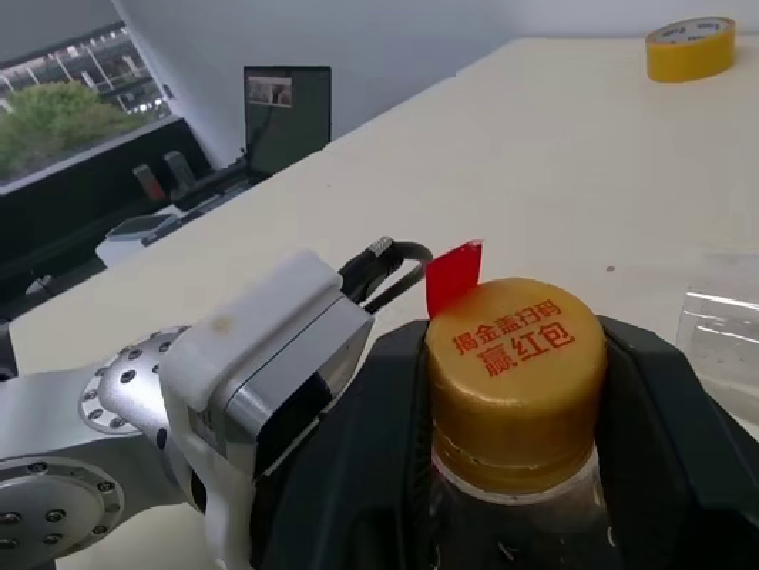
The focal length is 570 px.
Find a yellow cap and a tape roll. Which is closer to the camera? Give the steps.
Yellow cap: pixel (517, 349), depth ≈ 8.4 cm
Tape roll: pixel (694, 47), depth ≈ 57.3 cm
Comparison: 8.4 < 57.3
Closer to the camera: yellow cap
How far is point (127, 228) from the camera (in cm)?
99.0
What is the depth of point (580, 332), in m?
0.09
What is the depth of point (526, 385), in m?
0.08
